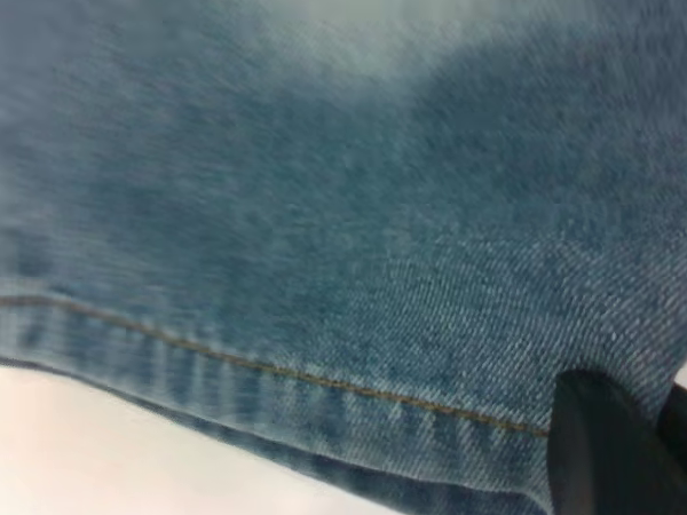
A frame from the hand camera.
distance camera point (111, 435)
0.212 meters

what depth is point (152, 445) at
0.211 meters

What's the range from the camera to point (131, 433)?
0.211 meters

Next, the distance between point (131, 433) and point (95, 514).
0.032 meters

Under 0.09 meters from the camera, point (26, 418)?
no

